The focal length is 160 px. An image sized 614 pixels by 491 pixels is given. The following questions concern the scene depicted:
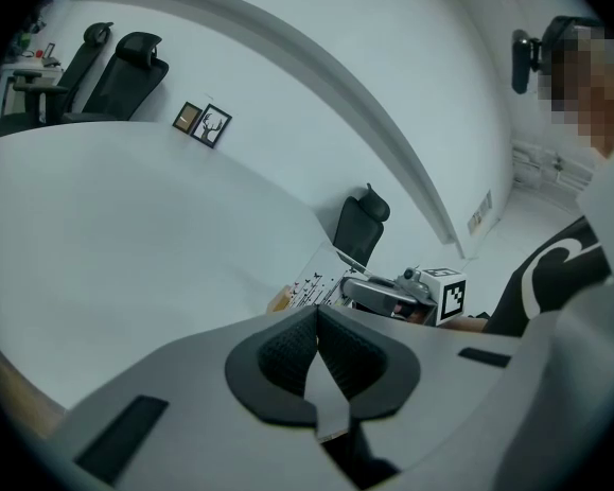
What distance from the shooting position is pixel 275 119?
27.25 inches

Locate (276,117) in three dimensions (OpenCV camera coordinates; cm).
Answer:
(-17.2, -66.8, 68.5)

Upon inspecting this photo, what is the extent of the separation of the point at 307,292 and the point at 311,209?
858 mm

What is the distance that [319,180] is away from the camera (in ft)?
3.030

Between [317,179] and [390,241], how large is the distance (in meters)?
0.870

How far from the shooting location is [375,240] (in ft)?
3.729

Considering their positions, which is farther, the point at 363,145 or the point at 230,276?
the point at 363,145

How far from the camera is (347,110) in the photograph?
699mm

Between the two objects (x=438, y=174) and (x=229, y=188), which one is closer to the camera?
(x=229, y=188)

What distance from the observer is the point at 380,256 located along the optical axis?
1.385 m

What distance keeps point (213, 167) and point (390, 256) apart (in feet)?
4.995

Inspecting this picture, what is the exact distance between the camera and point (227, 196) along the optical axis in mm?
447

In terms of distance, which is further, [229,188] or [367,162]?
[367,162]

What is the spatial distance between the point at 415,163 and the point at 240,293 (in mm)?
1207

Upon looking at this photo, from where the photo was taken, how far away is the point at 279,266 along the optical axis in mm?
355

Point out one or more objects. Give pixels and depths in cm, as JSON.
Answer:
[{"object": "card", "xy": [316, 290], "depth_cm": 21.0}]

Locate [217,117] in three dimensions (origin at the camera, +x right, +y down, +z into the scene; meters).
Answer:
(-0.477, -0.655, 0.629)

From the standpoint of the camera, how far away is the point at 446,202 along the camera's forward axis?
40.57 inches
